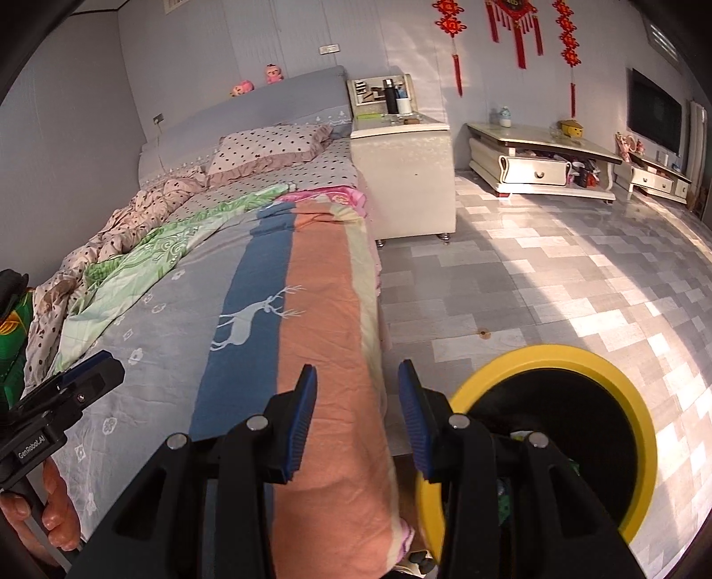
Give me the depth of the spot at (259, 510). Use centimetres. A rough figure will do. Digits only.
5
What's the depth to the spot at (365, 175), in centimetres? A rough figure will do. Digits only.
113
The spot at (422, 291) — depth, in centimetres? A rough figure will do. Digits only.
112
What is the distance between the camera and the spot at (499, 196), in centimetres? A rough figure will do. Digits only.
165
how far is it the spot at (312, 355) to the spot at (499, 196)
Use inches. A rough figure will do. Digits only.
74
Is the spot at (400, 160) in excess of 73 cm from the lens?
Yes.
